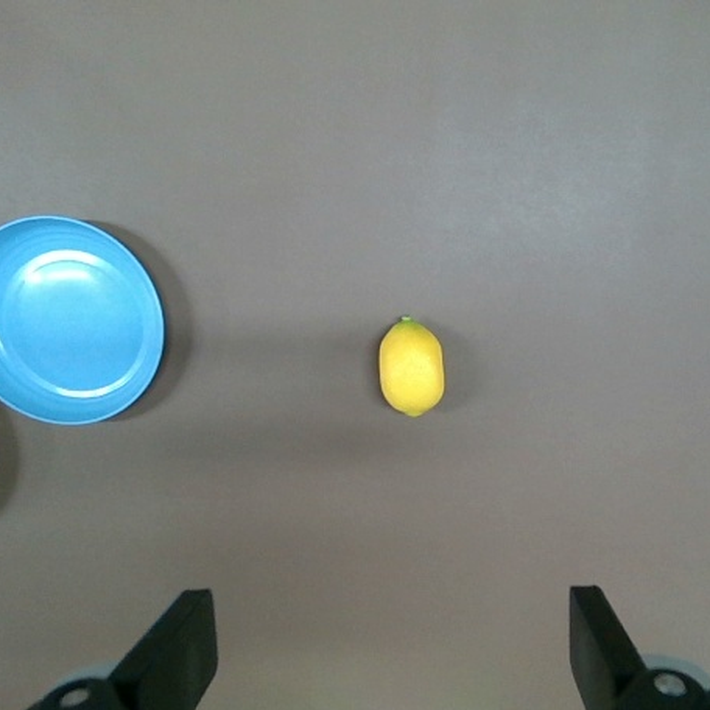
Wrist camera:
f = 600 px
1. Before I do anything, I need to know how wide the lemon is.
About 6.2 cm.
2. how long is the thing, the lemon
About 9.1 cm.
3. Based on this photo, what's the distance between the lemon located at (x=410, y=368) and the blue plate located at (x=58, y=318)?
About 35.5 cm.
